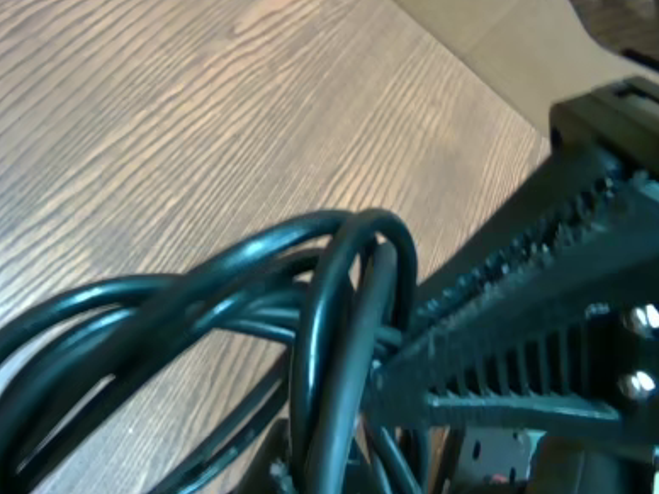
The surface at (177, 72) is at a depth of 491 millimeters.
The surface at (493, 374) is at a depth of 130 millimeters.
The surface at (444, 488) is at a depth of 419 millimeters.
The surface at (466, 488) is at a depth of 420 millimeters.
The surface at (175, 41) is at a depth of 507 millimeters.
